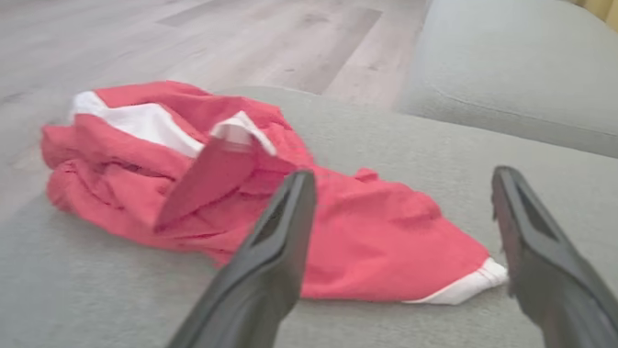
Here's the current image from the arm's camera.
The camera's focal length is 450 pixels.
[INFO] viewer distance to the spot at pixel (133, 168): 0.32 m
[INFO] viewer distance to the spot at pixel (88, 218): 0.30 m
[INFO] viewer distance to the spot at pixel (95, 242): 0.30 m
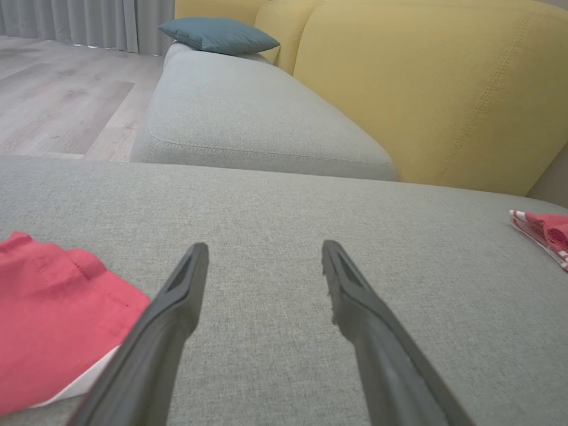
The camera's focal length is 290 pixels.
[INFO] viewer distance to the spot at pixel (171, 289): 0.08 m
[INFO] viewer distance to the spot at pixel (479, 184): 0.65 m
[INFO] viewer distance to the spot at pixel (33, 25): 2.61 m
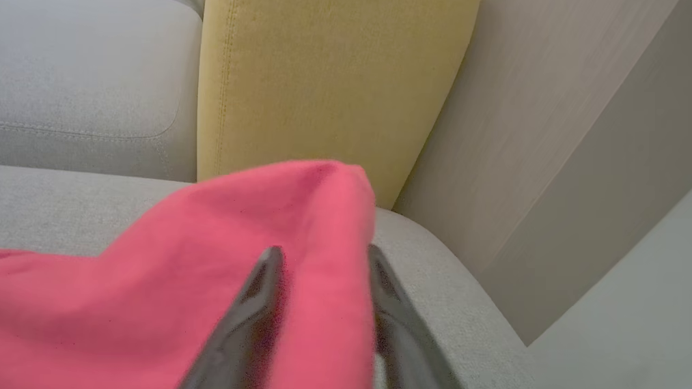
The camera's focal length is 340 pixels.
[INFO] viewer distance to the spot at pixel (691, 108): 0.29 m
[INFO] viewer distance to the spot at pixel (184, 19): 1.03 m
[INFO] viewer distance to the spot at pixel (475, 106): 0.45 m
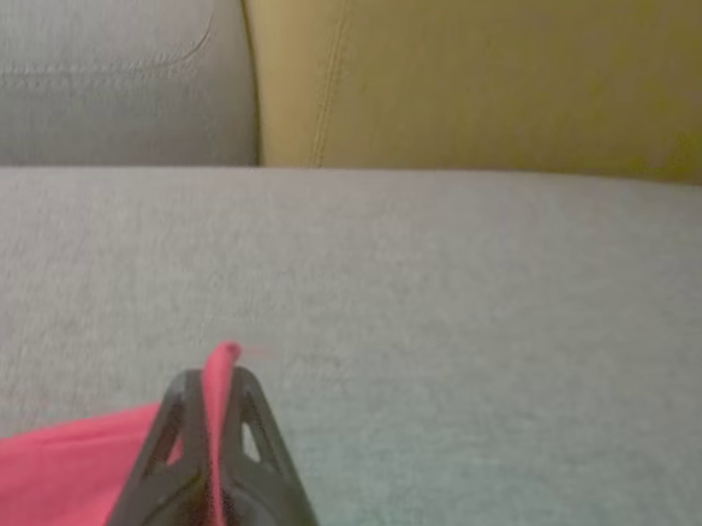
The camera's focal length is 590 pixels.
[INFO] viewer distance to the spot at pixel (237, 232): 0.22 m
[INFO] viewer distance to the spot at pixel (54, 151): 0.36 m
[INFO] viewer distance to the spot at pixel (527, 178): 0.31 m
